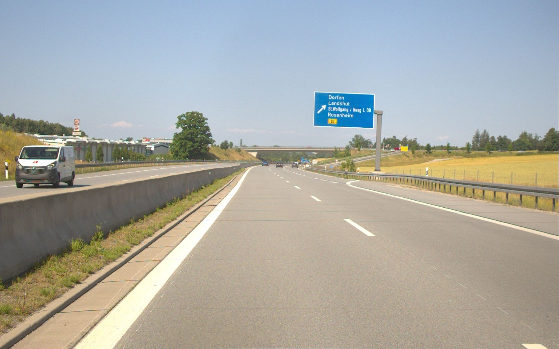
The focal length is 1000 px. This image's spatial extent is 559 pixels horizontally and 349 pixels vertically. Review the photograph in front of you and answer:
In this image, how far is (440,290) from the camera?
11928mm

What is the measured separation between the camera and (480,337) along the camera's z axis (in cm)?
874

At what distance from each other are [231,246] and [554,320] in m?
8.53

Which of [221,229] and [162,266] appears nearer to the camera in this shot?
[162,266]

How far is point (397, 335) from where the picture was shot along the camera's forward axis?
28.7ft

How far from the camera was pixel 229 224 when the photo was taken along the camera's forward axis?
2315 cm

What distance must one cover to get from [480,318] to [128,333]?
3456 millimetres

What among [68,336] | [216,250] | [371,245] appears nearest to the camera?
[68,336]

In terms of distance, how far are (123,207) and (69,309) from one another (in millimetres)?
10577

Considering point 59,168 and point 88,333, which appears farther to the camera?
point 59,168

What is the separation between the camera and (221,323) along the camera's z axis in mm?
9280

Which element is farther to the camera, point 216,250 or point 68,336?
point 216,250

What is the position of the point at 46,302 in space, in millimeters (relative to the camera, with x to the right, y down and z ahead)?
(-2395, 1353, 10318)

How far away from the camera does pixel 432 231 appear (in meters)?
21.4

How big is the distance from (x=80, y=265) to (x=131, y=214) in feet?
25.7

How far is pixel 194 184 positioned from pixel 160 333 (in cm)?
3146

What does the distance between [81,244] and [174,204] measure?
14.7 metres

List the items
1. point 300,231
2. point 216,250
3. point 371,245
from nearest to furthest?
point 216,250
point 371,245
point 300,231

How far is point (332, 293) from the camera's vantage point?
11.5 meters

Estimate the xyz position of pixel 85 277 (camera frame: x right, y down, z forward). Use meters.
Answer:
(-2.32, 1.28, 12.05)

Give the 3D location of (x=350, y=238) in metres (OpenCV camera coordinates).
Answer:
(1.41, 1.30, 19.40)

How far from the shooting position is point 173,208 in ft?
91.9

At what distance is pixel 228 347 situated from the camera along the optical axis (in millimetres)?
8168
